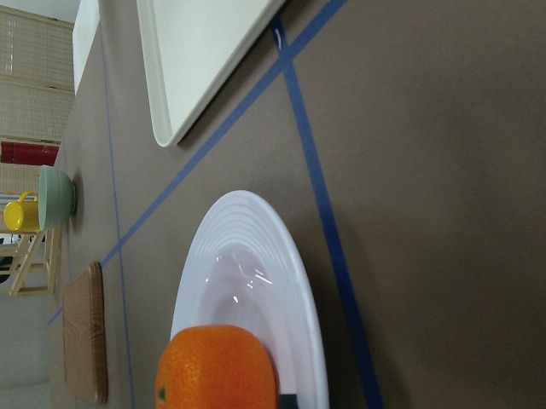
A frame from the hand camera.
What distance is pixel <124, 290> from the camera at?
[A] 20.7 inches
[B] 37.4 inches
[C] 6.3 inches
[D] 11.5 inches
A
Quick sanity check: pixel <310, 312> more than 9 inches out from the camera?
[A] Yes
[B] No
B
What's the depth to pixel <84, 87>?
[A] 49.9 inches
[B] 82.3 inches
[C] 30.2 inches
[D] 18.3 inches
C
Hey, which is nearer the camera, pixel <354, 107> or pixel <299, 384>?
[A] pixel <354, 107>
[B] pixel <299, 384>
B
